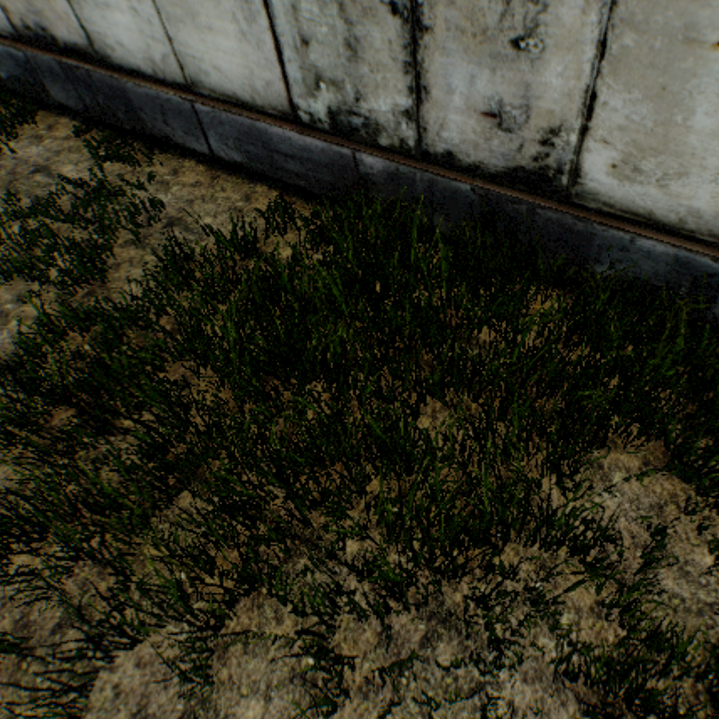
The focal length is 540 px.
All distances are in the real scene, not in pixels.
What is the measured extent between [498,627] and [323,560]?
1.13 meters

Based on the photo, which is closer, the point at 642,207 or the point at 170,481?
the point at 642,207

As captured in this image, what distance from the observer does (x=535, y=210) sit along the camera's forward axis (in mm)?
3961

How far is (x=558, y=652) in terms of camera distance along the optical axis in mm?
2758

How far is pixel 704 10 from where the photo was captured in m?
2.51

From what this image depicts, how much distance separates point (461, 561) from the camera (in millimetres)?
3314

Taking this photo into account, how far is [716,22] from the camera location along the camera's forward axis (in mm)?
2517

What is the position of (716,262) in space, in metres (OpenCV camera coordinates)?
(2.44, -0.66, 3.41)

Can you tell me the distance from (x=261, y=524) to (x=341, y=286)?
69.6 inches

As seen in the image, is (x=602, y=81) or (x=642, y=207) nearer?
(x=602, y=81)

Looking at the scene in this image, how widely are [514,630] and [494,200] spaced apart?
9.91 feet

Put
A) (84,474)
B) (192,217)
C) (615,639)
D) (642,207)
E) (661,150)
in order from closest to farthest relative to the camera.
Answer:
(615,639) → (661,150) → (642,207) → (84,474) → (192,217)

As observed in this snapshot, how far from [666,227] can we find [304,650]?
3468 mm

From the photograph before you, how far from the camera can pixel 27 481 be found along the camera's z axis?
4131 mm

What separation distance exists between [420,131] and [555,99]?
110cm

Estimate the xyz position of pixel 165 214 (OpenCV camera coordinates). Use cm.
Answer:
(-191, -146, 569)

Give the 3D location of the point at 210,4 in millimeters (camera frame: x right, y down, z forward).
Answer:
(-1117, -2750, 4346)

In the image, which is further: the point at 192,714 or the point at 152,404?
the point at 152,404

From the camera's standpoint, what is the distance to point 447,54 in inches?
138

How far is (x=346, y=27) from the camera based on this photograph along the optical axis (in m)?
3.79

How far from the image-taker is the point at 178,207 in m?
5.73

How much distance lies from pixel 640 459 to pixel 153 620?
3298 millimetres

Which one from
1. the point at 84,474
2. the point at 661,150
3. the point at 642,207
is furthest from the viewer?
the point at 84,474
